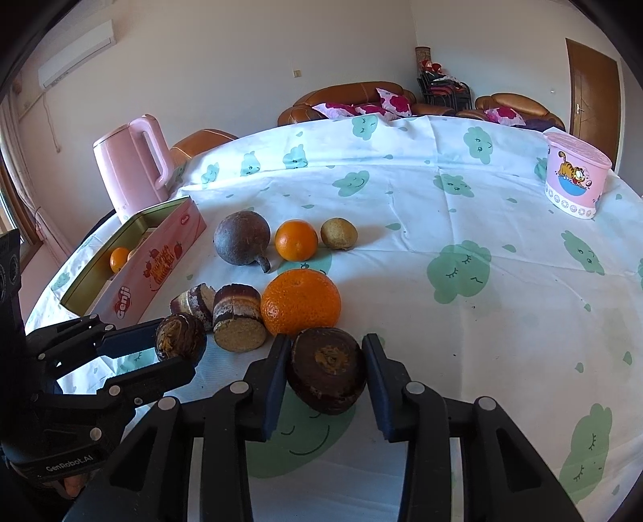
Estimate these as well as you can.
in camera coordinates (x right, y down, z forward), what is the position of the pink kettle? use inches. -15.5, -8.8, 14.1
